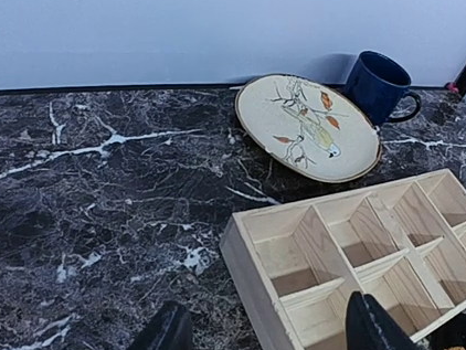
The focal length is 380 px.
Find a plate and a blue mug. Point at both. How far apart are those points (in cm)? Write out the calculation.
Plate: at (304, 122), depth ≈ 51.1 cm
Blue mug: at (377, 85), depth ≈ 52.3 cm
Offset in the image plane ≈ 12.0 cm
Depth offset = 52.3 - 51.1 = 1.2 cm
Total distance = √(offset in the image plane² + depth offset²) = √(12.0² + 1.2²) = 12.1 cm
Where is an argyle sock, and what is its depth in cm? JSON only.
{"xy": [458, 342], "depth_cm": 30.0}
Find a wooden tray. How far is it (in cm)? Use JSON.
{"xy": [416, 267], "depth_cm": 32.3}
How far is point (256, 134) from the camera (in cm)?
44.9
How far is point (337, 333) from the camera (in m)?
0.296
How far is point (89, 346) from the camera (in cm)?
23.0
